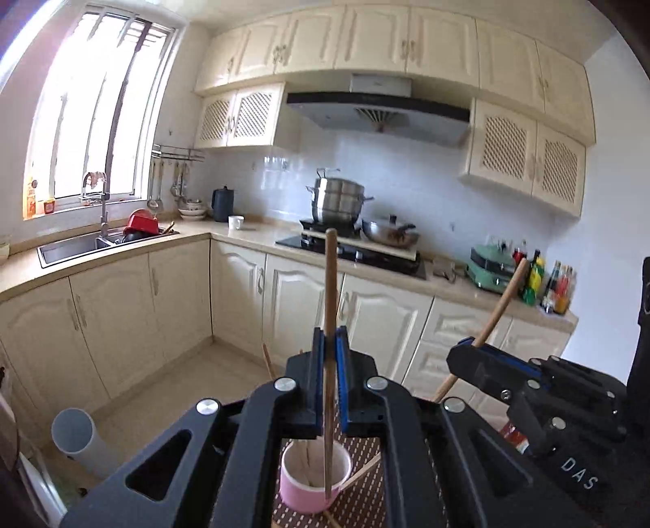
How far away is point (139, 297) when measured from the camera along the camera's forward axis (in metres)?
1.08

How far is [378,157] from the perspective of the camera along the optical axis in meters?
1.59

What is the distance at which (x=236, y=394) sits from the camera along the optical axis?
1.34 m

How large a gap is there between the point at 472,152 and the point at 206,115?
6.593ft

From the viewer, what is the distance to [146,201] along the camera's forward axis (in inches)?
59.89

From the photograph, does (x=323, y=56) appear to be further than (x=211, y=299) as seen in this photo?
No

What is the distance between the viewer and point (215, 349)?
5.624 feet

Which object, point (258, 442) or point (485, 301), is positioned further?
point (485, 301)

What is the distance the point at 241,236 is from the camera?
4.699ft

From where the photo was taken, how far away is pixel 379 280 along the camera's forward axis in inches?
43.39

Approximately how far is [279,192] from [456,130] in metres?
1.34

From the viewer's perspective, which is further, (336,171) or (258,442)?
(336,171)

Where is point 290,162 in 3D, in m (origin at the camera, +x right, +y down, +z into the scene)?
(-0.281, -0.835, 1.779)

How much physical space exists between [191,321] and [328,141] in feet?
5.30

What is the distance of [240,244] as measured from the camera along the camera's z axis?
1.38 metres

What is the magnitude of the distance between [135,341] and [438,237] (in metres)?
2.04

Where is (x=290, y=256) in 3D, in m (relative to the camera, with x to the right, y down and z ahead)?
(-0.182, -0.072, 1.234)
